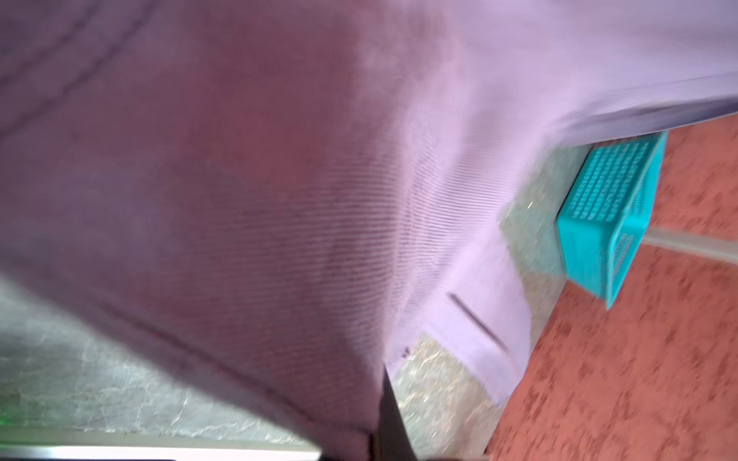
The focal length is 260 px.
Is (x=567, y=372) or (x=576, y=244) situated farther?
(x=567, y=372)

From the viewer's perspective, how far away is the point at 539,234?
1.672ft

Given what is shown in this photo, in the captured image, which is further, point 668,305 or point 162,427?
point 668,305

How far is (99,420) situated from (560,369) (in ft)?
3.077

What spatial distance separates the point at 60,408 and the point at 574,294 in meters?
1.040

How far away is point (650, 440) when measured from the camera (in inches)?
22.42

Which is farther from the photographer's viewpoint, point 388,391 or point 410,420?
point 410,420

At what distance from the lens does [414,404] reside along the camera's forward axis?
0.371 meters

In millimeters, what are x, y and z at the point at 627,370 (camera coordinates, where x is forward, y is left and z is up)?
(643, -650, -333)

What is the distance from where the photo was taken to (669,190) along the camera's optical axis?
616 mm

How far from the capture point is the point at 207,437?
18.9 cm

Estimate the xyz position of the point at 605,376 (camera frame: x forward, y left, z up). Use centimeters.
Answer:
(66.0, -61.2, -35.4)

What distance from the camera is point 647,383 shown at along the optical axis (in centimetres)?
61.5

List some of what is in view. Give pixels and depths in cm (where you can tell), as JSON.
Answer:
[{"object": "teal perforated basket", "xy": [598, 223], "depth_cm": 48.3}, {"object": "trousers", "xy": [240, 199]}]

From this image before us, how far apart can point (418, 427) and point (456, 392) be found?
3.79 inches

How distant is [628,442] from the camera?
1.922ft

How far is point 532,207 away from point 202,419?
1.693ft

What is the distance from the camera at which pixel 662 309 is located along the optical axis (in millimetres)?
664
